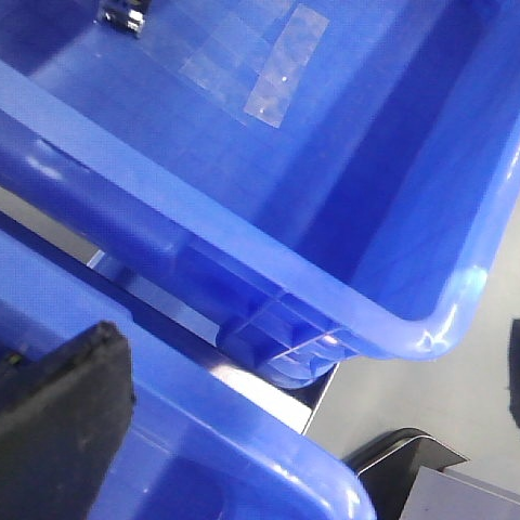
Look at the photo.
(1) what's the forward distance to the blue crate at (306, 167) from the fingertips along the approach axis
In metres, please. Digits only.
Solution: 0.300
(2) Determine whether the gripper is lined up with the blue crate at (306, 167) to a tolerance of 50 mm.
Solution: yes
